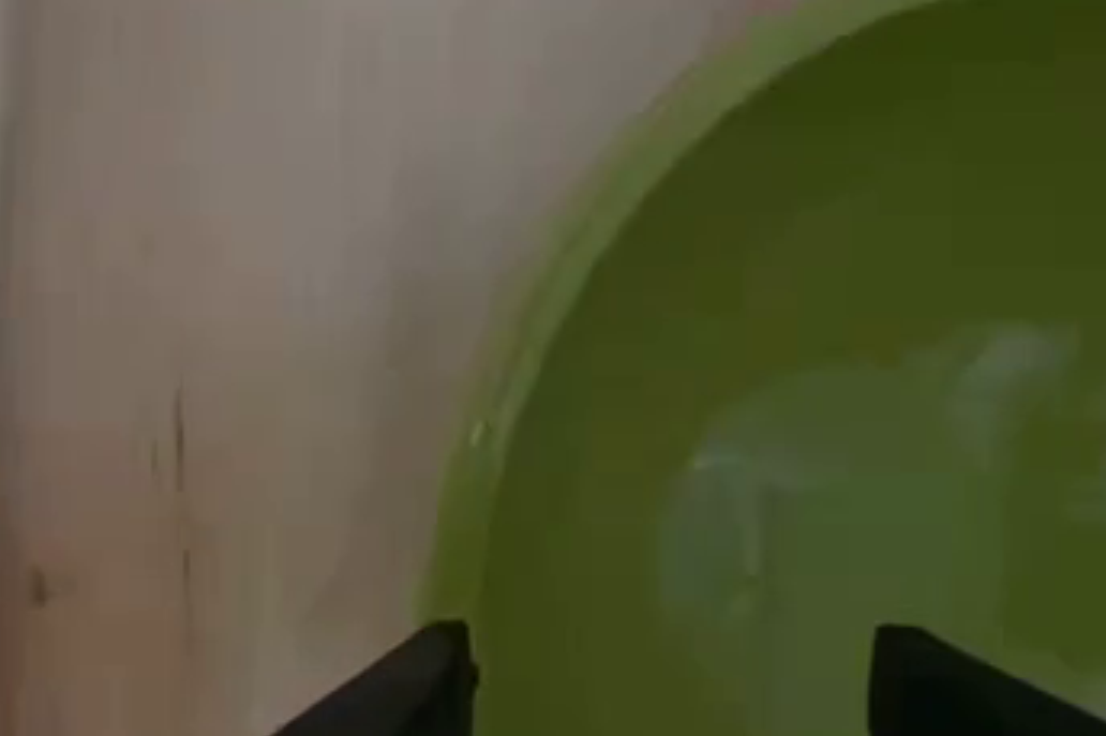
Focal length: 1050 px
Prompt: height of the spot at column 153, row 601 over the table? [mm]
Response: Its height is 0 millimetres.

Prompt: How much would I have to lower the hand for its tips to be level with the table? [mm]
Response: I'd estimate 98 millimetres.

